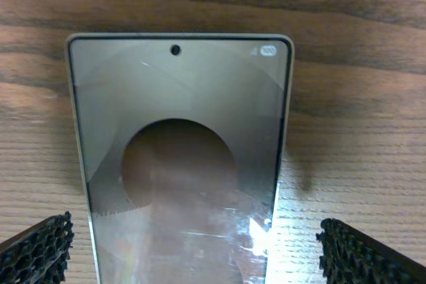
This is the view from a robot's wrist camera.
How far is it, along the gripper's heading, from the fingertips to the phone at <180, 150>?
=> 0.014 m
